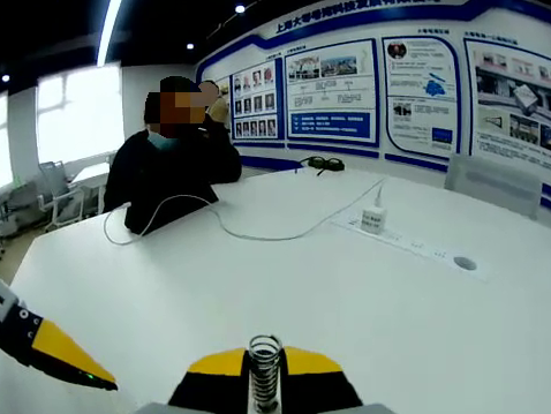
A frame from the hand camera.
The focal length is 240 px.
Prompt: how far apart the coil spring at (263, 375) and the spot at pixel (90, 111)
No need to be exact. Use a full sentence.
Response: Measured in 3D, the distance from the coil spring at (263, 375) to the spot at pixel (90, 111) is 16 feet.

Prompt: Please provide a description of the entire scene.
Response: A person in dark clothing sits at a large white table in a bright room with windows on the left and display panels with Chinese text along the wall. On the table are a pair of dark glasses, a small white container and a thin pale cable. Black and yellow gripper parts and a metal coil are visible in the foreground.

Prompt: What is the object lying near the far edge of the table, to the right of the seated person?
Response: It is a pair of dark-framed glasses.

Prompt: Which of the coil spring at (263, 375) and the spot at pixel (90, 111) is at the front, depth-wise? Use a full sentence.
Response: Looking at the coil spring at (263, 375) and the spot at pixel (90, 111), what sits nearer the lens is the coil spring at (263, 375).

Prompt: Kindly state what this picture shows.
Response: The picture shows a wide-angle view across a white table, with a person in dark clothing seated at the far side and informational panels on the wall behind.

